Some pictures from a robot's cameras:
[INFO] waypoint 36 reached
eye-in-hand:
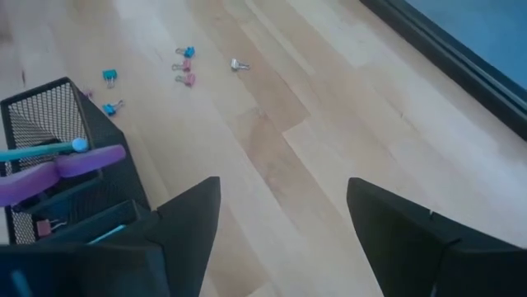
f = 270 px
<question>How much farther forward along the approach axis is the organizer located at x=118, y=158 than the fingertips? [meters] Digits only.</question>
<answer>0.05</answer>
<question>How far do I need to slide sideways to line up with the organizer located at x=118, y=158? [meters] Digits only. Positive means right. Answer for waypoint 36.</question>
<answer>-0.10</answer>
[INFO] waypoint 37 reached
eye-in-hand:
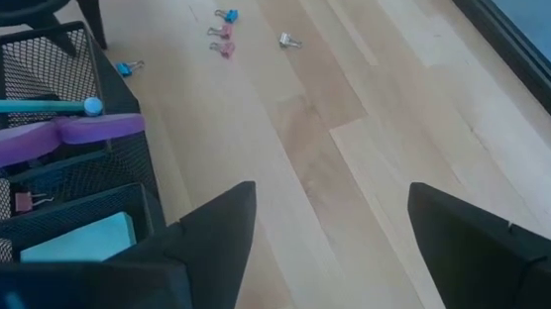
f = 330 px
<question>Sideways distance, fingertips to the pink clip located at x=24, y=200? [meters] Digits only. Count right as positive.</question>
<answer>-0.23</answer>
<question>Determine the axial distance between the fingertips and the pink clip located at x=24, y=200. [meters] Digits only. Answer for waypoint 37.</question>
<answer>0.12</answer>
